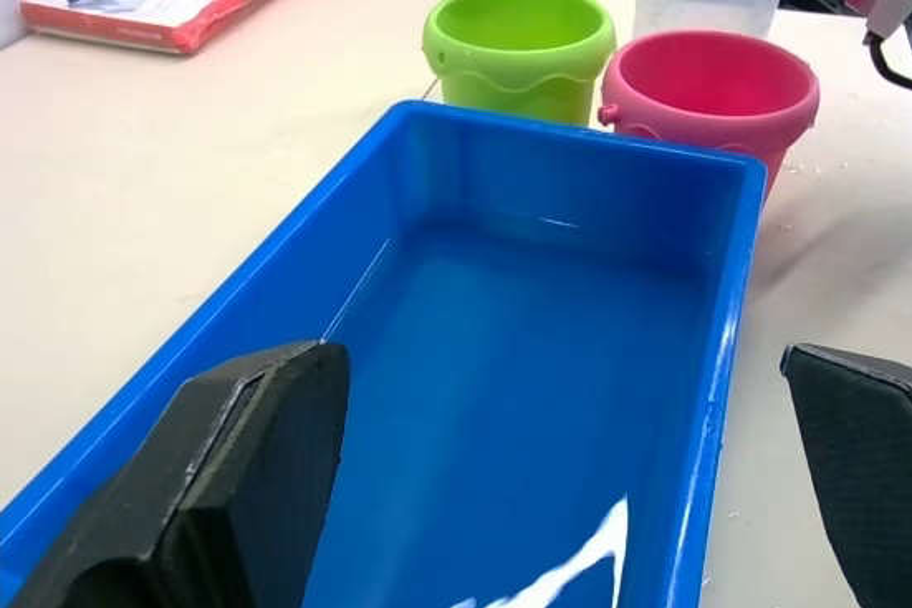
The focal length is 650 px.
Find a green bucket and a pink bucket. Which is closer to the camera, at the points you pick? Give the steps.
Green bucket: pixel (508, 57), depth ≈ 34.4 cm
Pink bucket: pixel (715, 90), depth ≈ 38.8 cm
Comparison: 34.4 < 38.8
Closer to the camera: green bucket
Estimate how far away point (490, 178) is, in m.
0.355
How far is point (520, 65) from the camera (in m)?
0.344
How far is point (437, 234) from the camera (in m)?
0.381
